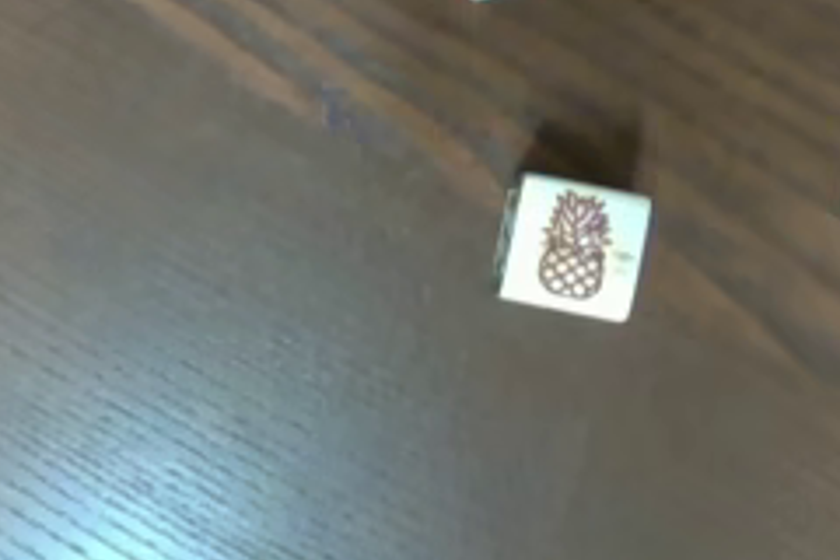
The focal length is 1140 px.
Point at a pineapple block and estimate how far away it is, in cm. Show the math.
Position in the image: (575, 225)
Opposite edges: (501, 232), (638, 261)
Size in the image = √((638 − 501)² + (261 − 232)²) = 140 px
Physical size ≈ 3.2 cm
Depth = focal length × physical size ÷ size in the image = 1140 × 3.2 ÷ 140 = 26.1 cm
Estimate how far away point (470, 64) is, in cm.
29.5
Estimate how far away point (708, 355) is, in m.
0.290
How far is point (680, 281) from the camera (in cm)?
29.1
